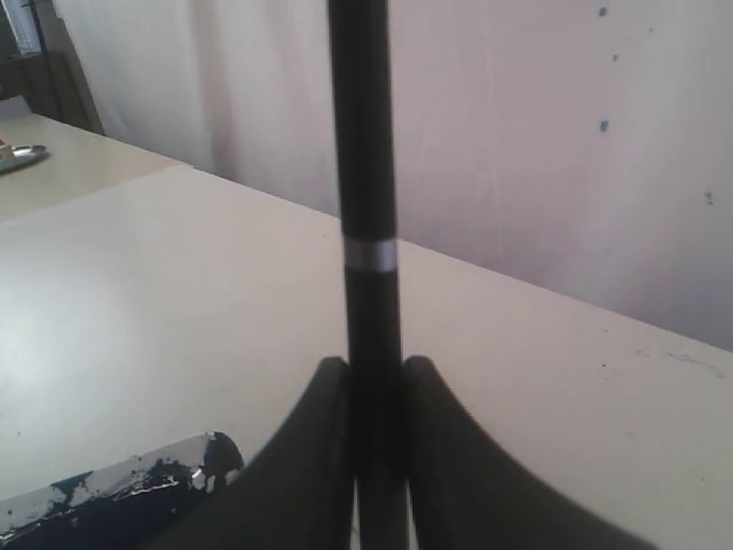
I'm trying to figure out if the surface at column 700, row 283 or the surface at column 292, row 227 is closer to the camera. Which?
surface at column 700, row 283

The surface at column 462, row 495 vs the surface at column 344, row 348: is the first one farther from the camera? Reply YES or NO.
NO

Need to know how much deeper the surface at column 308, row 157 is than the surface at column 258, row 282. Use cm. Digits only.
32.0

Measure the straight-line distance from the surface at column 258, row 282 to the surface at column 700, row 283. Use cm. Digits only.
46.6

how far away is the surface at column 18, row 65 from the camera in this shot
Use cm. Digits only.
207.4

